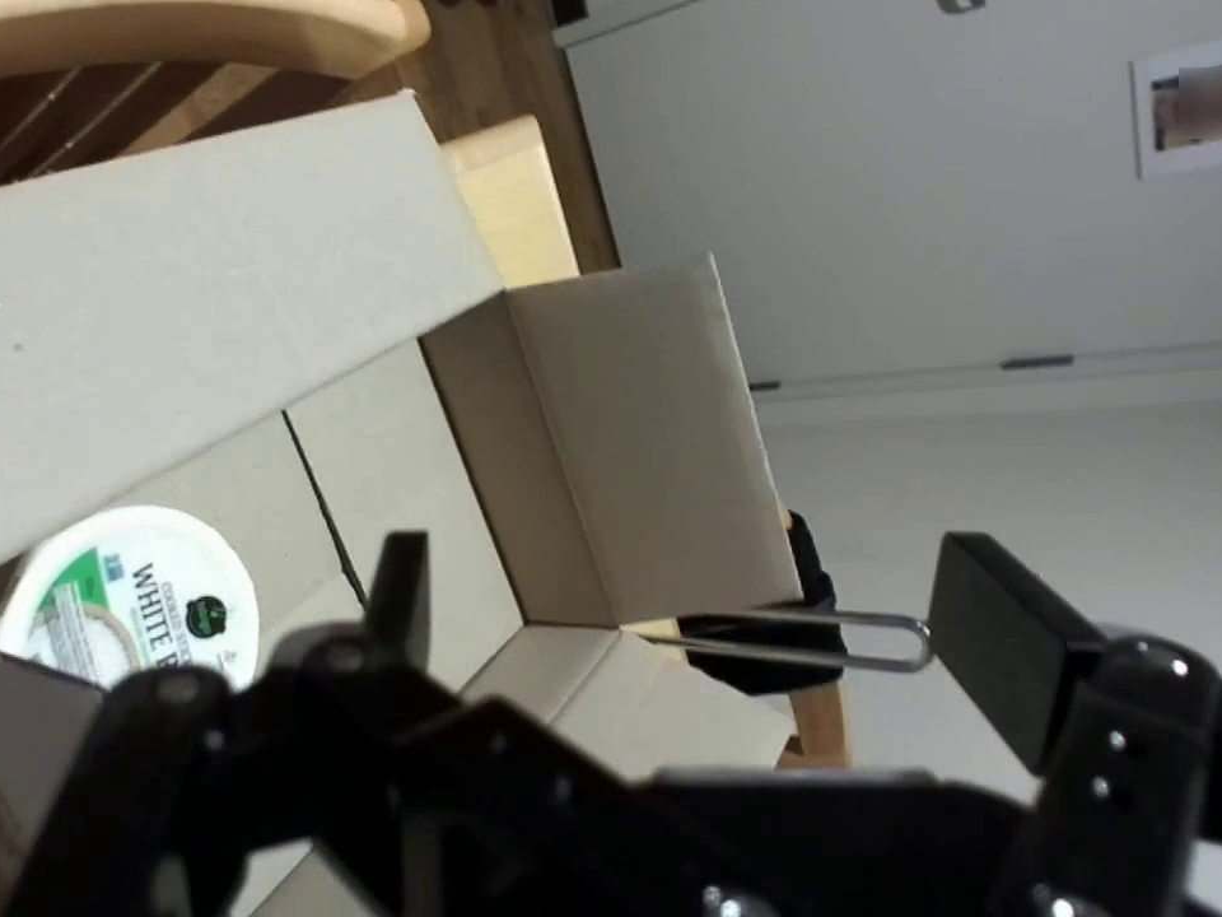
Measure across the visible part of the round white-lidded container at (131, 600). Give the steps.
True size ≈ 12.4 cm
Edges: (10, 592), (255, 599)
Size in the image = sqrt((255 - 10)^2 + (599 - 592)^2) = 245 px
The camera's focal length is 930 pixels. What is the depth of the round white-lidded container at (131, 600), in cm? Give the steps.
Distance from the camera = focal length * true size / size in the image = 930 * 12.4 / 245 = 47.1 cm
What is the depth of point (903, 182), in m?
2.127
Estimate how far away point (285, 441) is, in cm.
58.6
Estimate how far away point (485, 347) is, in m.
0.652
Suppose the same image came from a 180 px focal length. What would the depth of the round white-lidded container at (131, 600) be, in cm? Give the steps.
Distance from the camera = focal length * true size / size in the image = 180 * 12.4 / 245 = 9.1 cm
